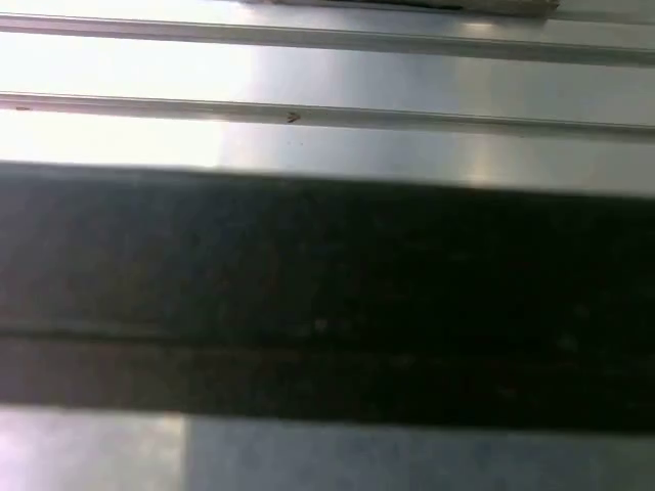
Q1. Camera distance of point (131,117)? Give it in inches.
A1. Estimated at 8 inches.

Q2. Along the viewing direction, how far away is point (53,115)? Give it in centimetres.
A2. Roughly 20 centimetres from the viewpoint.

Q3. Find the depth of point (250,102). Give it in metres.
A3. I'd estimate 0.20 metres.

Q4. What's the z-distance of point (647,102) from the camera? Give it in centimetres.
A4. Roughly 20 centimetres.

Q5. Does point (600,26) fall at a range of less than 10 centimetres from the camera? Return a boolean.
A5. false

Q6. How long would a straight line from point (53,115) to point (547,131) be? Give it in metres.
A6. Around 0.25 metres, point to point.

